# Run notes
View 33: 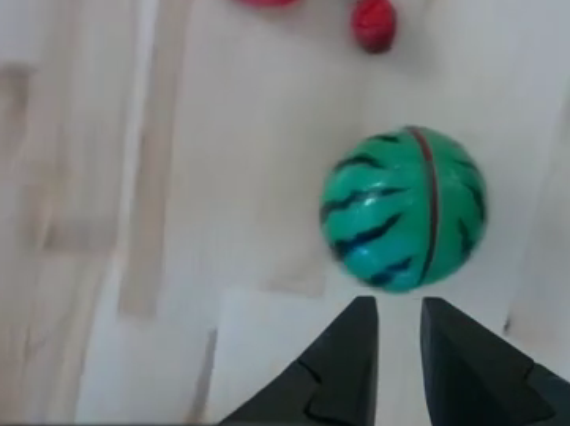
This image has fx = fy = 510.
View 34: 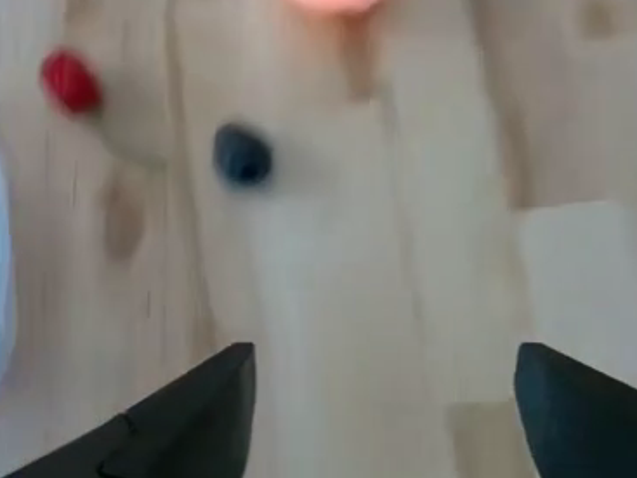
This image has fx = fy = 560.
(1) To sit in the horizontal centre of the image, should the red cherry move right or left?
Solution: right
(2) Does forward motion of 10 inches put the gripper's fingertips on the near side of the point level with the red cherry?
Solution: nope
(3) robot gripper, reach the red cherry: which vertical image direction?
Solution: up
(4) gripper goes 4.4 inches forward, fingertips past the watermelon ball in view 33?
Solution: yep
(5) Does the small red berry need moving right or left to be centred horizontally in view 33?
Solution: left
